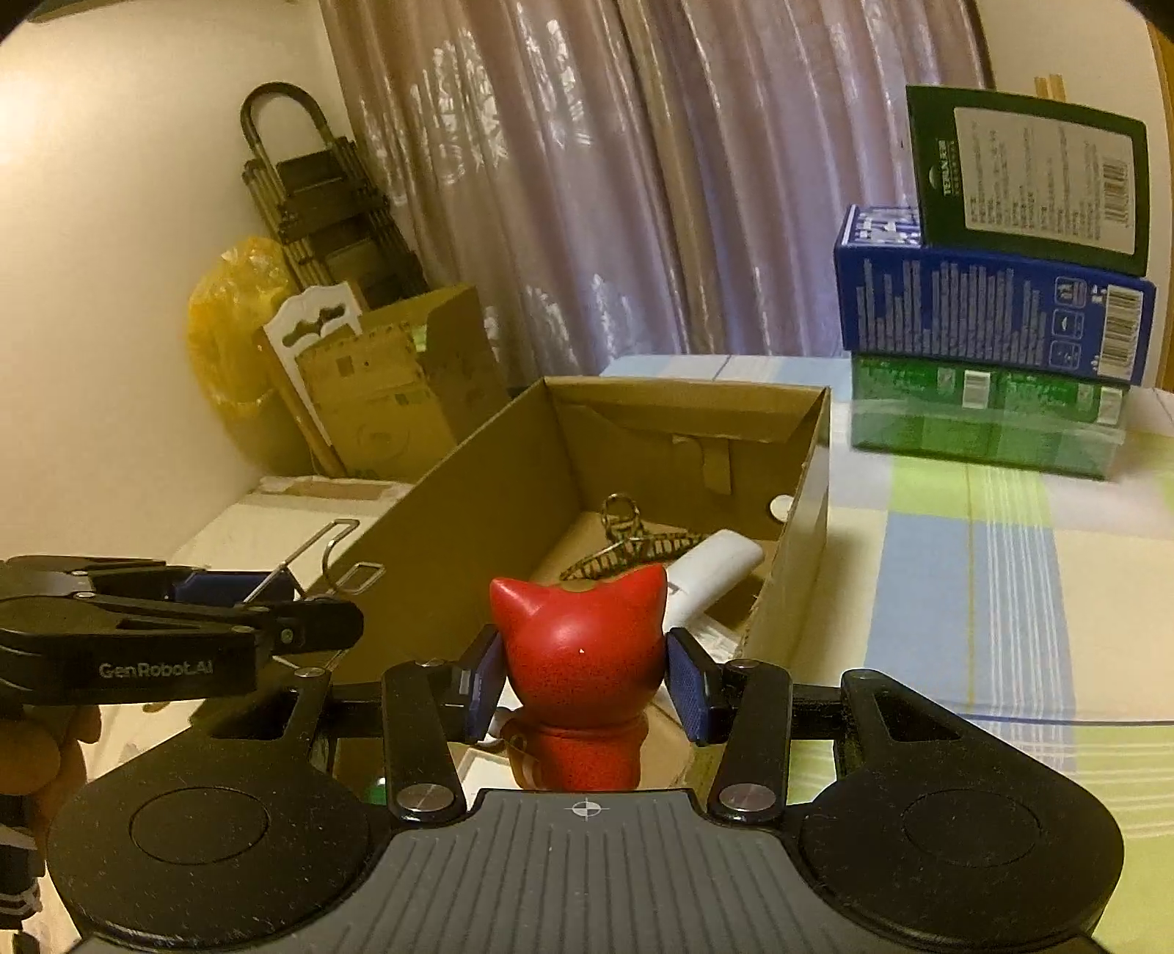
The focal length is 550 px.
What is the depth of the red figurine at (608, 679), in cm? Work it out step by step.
Actual span ≈ 3.6 cm
Opposite edges: (514, 687), (663, 675)
Apparent span = √((663 − 514)² + (687 − 675)²) = 149 px
Depth = focal length × actual span ÷ apparent span = 550 × 3.6 ÷ 149 = 13.3 cm
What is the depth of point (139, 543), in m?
1.147
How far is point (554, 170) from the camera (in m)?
1.352
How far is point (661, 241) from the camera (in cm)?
137.3
